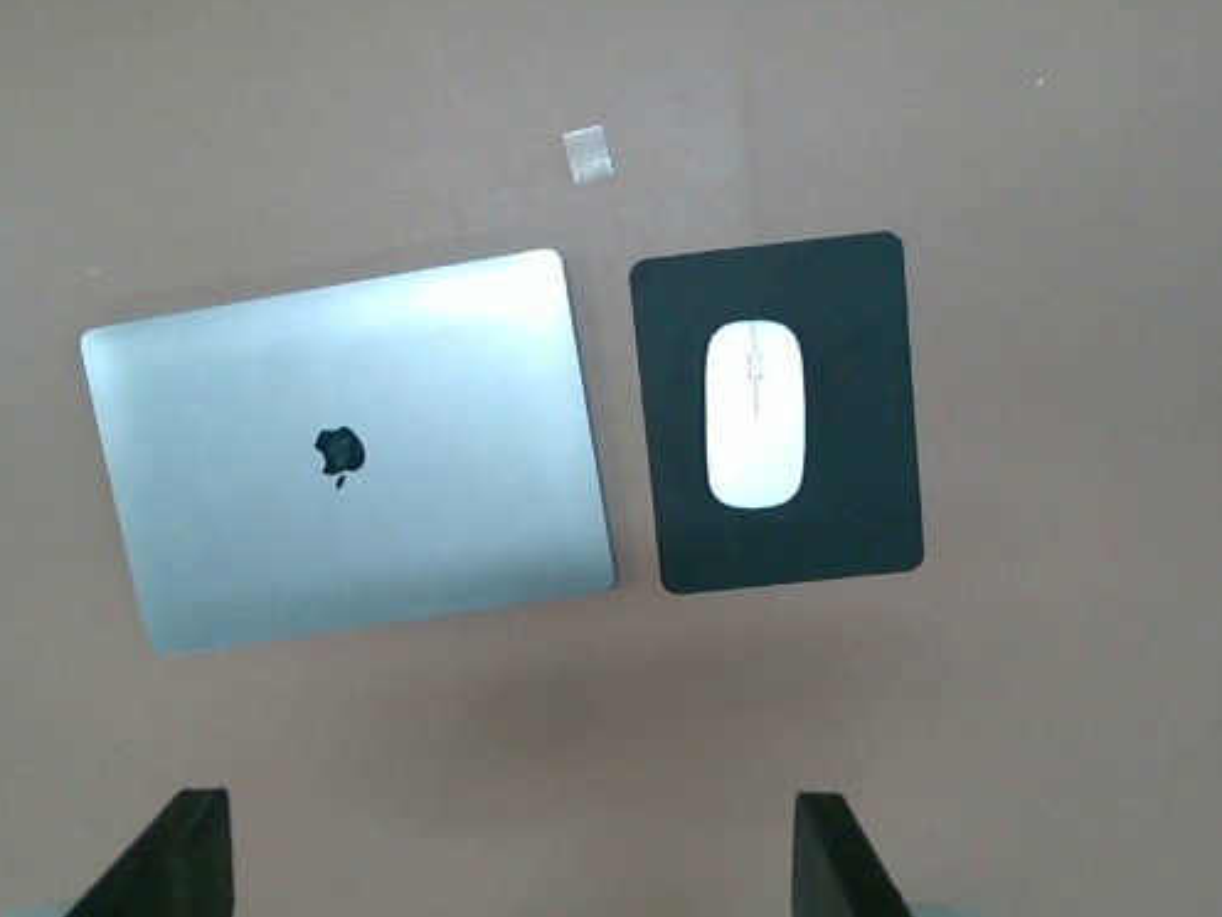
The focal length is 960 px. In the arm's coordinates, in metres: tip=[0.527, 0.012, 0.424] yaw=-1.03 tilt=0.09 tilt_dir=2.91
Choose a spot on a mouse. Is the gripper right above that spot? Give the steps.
Mouse: pixel (755, 393)
Spot straight below the gripper: (601, 448)
Gap right in the image: about 0.094 m
Gap up in the image: about 0.032 m
Image right, in the arm's axes = (cos(yaw), sin(yaw)) = (cos(-1.03), sin(-1.03)) = (0.515, -0.857)
Image up, in the arm's axes = (-sin(yaw), cos(yaw)) = (0.857, 0.515)
Move = gap right * image right + gap up * image up = 0.094 * (0.515, -0.857) + 0.032 * (0.857, 0.515) = (0.076, -0.064) m
New position = tip + move = (0.527, 0.012) + (0.076, -0.064) = (0.603, -0.052) m
Distance to move = sqrt(0.076^2 + (-0.064)^2) = 0.099 m
Lined up (within 0.02 m)? 0.099 >= 0.02, so no
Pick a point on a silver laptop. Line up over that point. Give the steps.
Silver laptop: pixel (356, 454)
Spot straight below the gripper: (601, 448)
Gap right in the image: about -0.149 m
Gap up in the image: about 0.001 m
Image right, in the arm's axes = (cos(yaw), sin(yaw)) = (cos(-1.03), sin(-1.03)) = (0.515, -0.857)
Image up, in the arm's axes = (-sin(yaw), cos(yaw)) = (0.857, 0.515)
Move = gap right * image right + gap up * image up = -0.149 * (0.515, -0.857) + 0.001 * (0.857, 0.515) = (-0.076, 0.128) m
New position = tip + move = (0.527, 0.012) + (-0.076, 0.128) = (0.451, 0.140) m
Distance to move = sqrt((-0.076)^2 + 0.128^2) = 0.149 m
Lined up before moving (within 0.02 m)? 0.149 >= 0.02, so no
